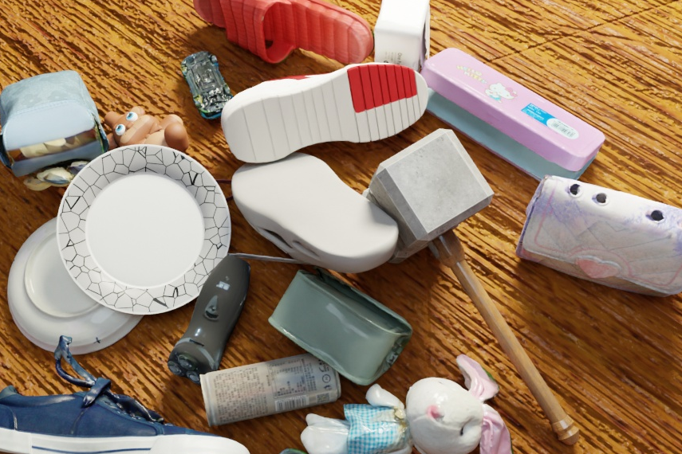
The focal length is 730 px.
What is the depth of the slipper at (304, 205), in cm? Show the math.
Edges: (246, 163), (374, 268)
Real size parallel to the image plane ~ 17.4 cm
Size in the image = sqrt((374 - 246)**2 + (268 - 163)**2) = 166 px
Depth = focal length * real size / size in the image = 730 * 17.4 / 166 = 76.5 cm
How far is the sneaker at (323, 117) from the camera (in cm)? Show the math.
Edges: (223, 130), (427, 89)
Real size parallel to the image plane ~ 24.4 cm
Size in the image = sqrt((427 - 223)**2 + (130 - 89)**2) = 208 px
Depth = focal length * real size / size in the image = 730 * 24.4 / 208 = 85.6 cm
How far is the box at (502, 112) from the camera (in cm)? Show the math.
Edges: (422, 66), (590, 163)
Real size parallel to the image plane ~ 22.1 cm
Size in the image = sqrt((590 - 422)**2 + (163 - 66)**2) = 194 px
Depth = focal length * real size / size in the image = 730 * 22.1 / 194 = 83.2 cm
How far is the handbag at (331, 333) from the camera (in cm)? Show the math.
Edges: (285, 290), (395, 362)
Real size parallel to the image plane ~ 13.2 cm
Size in the image = sqrt((395 - 285)**2 + (362 - 290)**2) = 131 px
Depth = focal length * real size / size in the image = 730 * 13.2 / 131 = 73.6 cm
